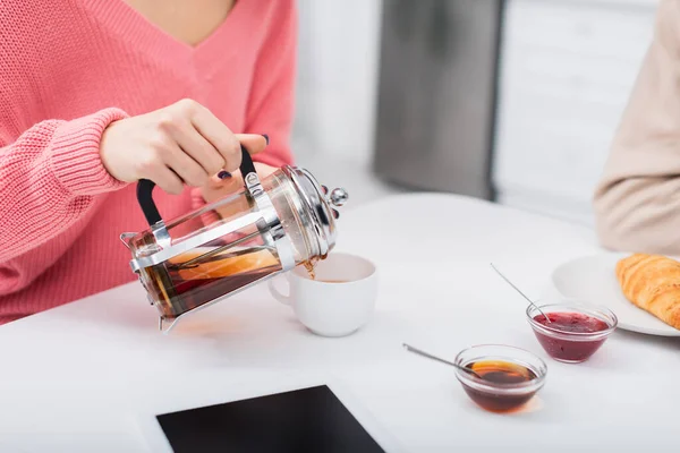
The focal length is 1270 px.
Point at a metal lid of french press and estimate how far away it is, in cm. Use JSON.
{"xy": [319, 205], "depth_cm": 114.5}
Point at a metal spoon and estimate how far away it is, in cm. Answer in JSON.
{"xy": [441, 360], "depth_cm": 113.3}
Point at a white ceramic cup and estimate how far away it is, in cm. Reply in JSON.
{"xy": [331, 295], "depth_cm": 120.7}
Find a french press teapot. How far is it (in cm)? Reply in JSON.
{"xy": [231, 239], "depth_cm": 115.0}
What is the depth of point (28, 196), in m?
1.217
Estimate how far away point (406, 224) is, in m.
1.524
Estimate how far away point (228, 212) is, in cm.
116.8
